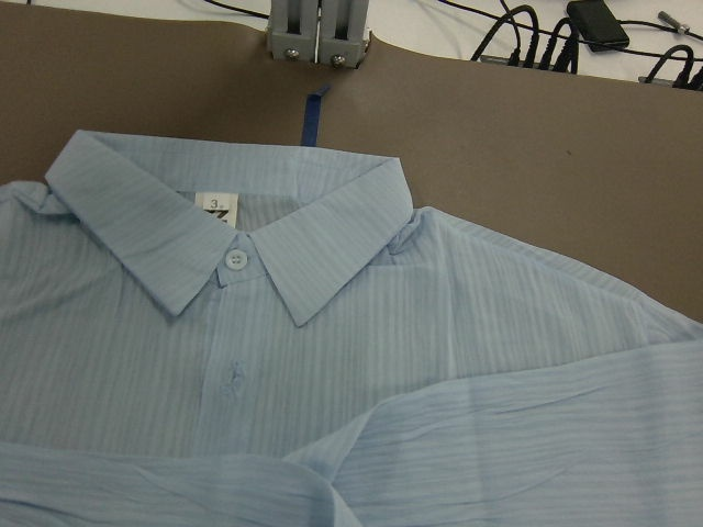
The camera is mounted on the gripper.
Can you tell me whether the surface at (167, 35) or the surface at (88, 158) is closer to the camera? Between the surface at (88, 158) and the surface at (167, 35), the nearer to the camera turns out to be the surface at (88, 158).
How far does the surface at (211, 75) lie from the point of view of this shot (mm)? In this image, the depth of the surface at (211, 75) is roughly 352 millimetres.
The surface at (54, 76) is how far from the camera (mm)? Judging by eye, the surface at (54, 76) is 336 millimetres from the camera.
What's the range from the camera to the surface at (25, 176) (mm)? From where the picture was taken, the surface at (25, 176) is about 301 millimetres away.
